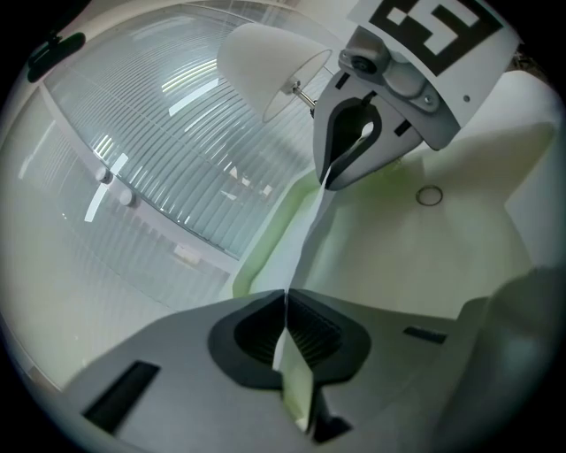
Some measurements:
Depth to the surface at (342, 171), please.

approx. 11.7cm

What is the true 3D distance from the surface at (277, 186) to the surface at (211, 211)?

approx. 17.1cm

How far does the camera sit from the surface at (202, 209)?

approx. 25.5cm

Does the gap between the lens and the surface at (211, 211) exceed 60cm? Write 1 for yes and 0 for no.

0

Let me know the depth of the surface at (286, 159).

approx. 35.2cm

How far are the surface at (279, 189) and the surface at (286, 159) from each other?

approx. 9.5cm

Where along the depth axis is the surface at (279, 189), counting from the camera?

approx. 34.0cm

